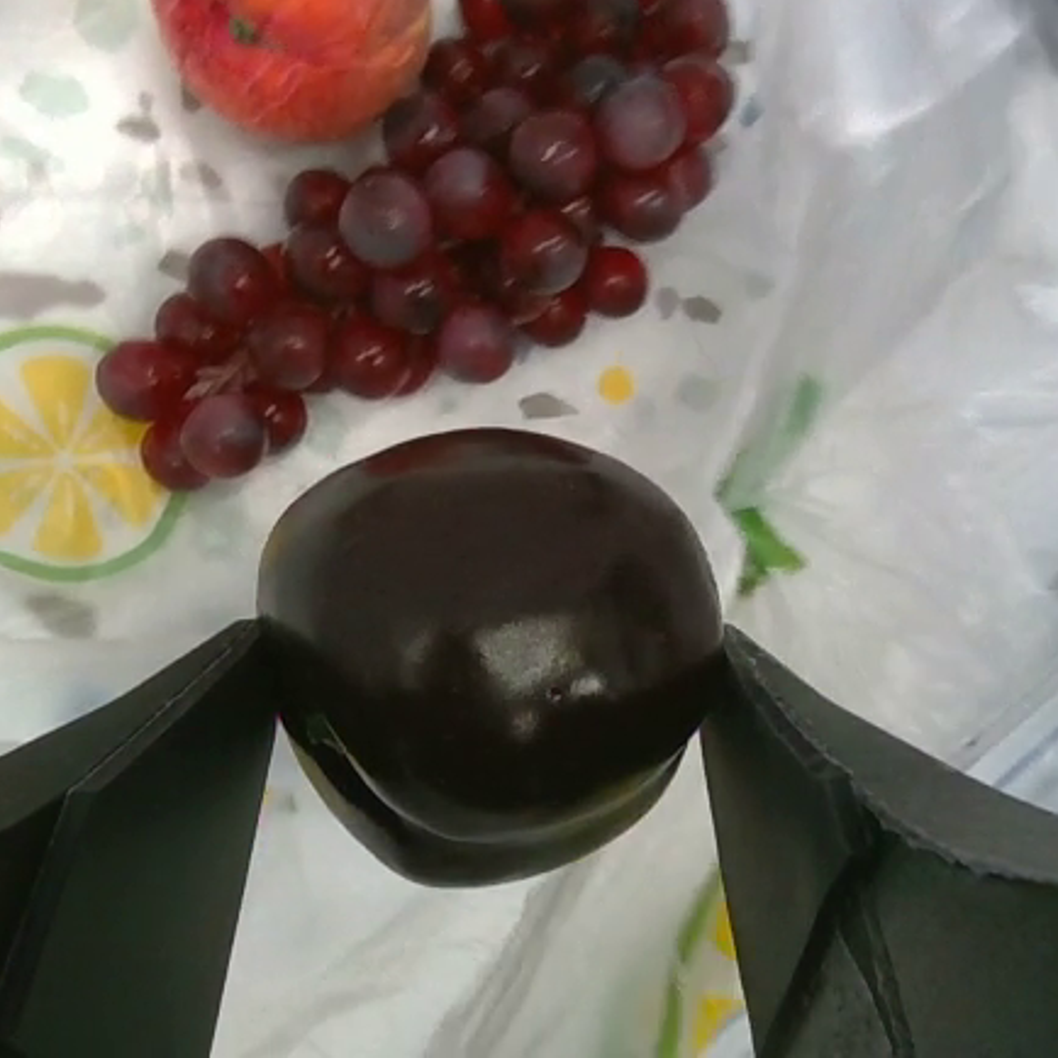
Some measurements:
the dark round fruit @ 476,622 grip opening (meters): 0.061
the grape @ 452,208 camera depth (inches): 9.1
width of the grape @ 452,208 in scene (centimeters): 1.9
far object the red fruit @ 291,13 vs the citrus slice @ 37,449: citrus slice
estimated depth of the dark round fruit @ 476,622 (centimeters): 11.2
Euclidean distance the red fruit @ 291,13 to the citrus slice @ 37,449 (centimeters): 12.3
